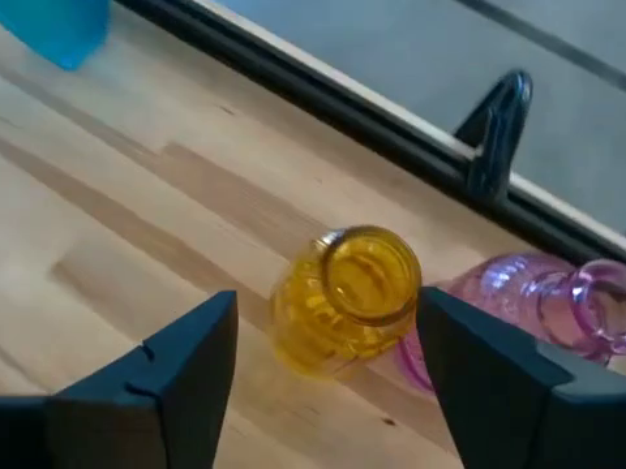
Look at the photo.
> On the horizontal interval spanning the centers of the pink vase at (586, 308) and the yellow vase at (346, 292), which end, right or left, is the pink vase at (586, 308) at?
Options: right | left
right
> The yellow vase at (346, 292) is not as close as the pink vase at (586, 308) to which side edge of the photo, left or right?
Options: left | right
right
